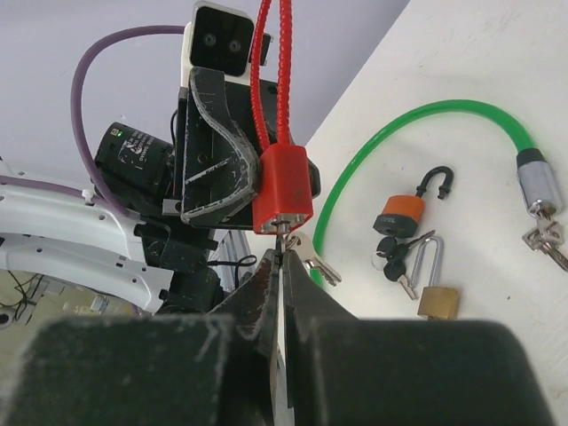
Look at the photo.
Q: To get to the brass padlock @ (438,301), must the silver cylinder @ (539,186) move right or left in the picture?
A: Left.
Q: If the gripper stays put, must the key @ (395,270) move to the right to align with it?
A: No.
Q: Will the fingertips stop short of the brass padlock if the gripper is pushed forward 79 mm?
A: No.
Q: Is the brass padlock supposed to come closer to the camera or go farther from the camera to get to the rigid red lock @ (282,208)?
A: Closer.
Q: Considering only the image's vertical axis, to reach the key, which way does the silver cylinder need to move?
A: Down.
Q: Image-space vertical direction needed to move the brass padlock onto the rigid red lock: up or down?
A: Up.
